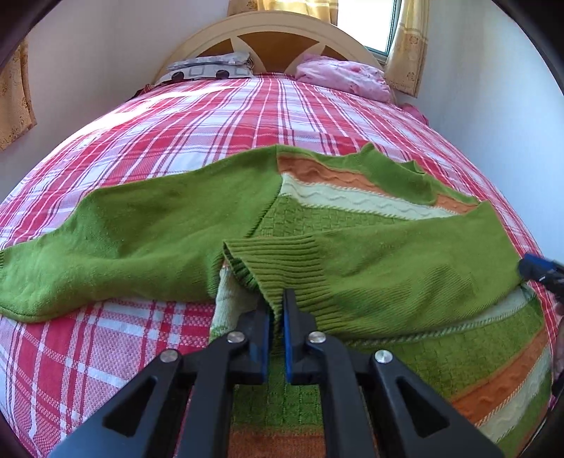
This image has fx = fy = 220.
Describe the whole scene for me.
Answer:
A green sweater with orange and white stripes lies on a bed covered in a red and white plaid spread, with one sleeve stretched out to the left and the other folded across its front. Black gripper fingers reach in from the bottom edge near the cuff of the folded sleeve, and part of another dark gripper shows at the right edge. Behind, there are pillows, a curved wooden headboard and a window with patterned curtains.
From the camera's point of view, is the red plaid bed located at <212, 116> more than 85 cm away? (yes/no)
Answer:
No
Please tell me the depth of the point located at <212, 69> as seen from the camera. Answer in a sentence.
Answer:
Relative to the camera, the point located at <212, 69> sits at a depth of 93.0 cm.
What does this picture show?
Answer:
It shows a robot gripper at the cuff of a striped green sweater laid out on a plaid-covered bed.
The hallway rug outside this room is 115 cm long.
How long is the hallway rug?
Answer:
115 cm
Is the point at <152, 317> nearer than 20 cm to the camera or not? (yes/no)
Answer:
Yes
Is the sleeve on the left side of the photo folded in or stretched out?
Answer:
It is stretched out to the side across the bed.
